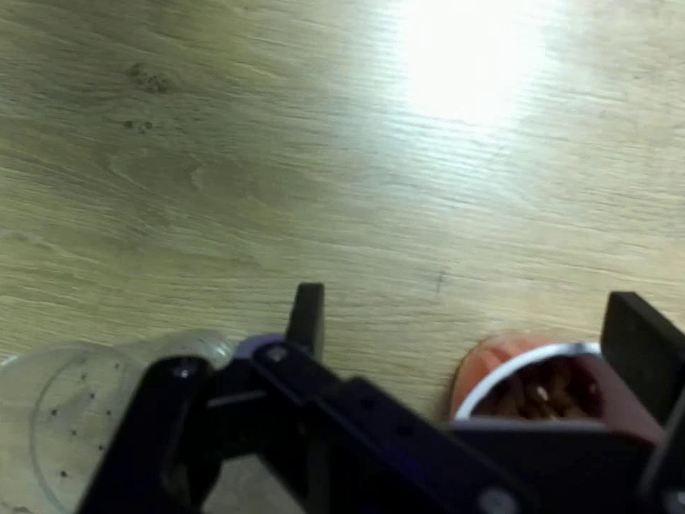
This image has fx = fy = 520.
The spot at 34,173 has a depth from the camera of 12 inches.
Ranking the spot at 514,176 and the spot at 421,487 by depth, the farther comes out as the spot at 514,176.
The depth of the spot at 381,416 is 3 inches.
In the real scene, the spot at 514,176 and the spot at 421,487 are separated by 10 inches, point to point.
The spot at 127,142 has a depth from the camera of 12 inches.
